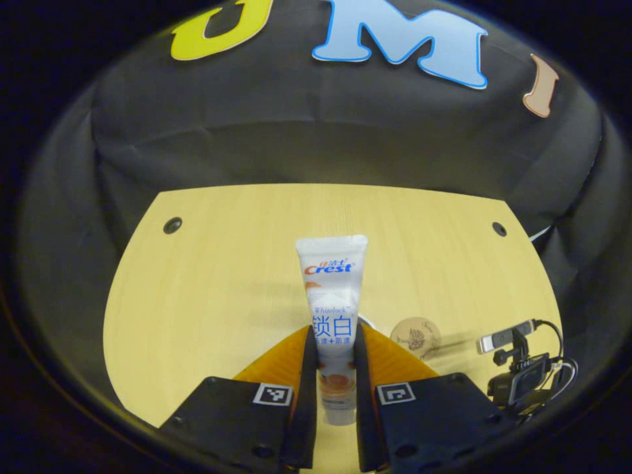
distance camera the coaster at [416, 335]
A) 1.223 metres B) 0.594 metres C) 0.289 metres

C) 0.289 metres

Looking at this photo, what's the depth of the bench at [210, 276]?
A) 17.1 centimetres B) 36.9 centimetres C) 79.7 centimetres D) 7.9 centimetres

B) 36.9 centimetres

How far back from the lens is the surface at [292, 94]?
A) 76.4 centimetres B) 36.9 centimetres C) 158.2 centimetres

B) 36.9 centimetres

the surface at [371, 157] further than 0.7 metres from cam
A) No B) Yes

A) No

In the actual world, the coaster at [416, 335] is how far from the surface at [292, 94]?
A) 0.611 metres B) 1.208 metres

A) 0.611 metres

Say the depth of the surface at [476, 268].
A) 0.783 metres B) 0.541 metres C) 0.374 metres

C) 0.374 metres

